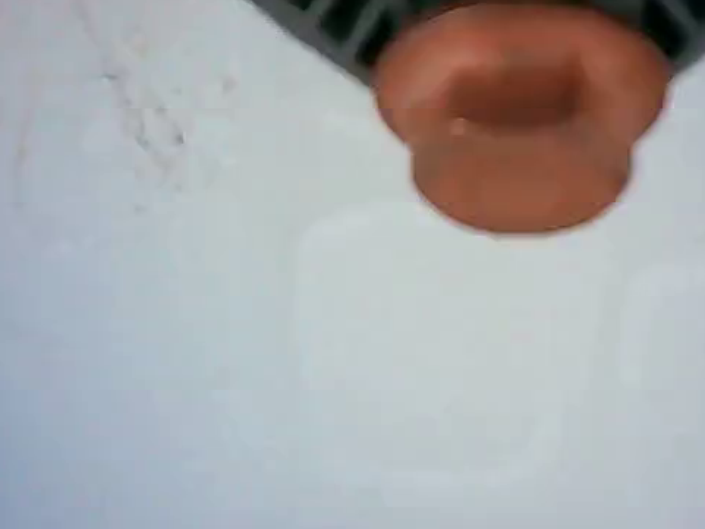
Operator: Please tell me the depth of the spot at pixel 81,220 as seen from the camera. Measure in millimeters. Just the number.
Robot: 239
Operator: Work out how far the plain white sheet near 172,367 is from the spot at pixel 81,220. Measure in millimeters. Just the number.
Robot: 62
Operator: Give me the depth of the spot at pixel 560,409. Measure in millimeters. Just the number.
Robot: 291
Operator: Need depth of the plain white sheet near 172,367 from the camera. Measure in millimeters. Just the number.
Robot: 240
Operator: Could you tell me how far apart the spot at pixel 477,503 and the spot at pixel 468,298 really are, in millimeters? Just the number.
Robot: 83
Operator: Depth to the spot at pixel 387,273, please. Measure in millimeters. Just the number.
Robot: 277
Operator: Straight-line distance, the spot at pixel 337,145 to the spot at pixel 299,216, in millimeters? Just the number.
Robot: 34
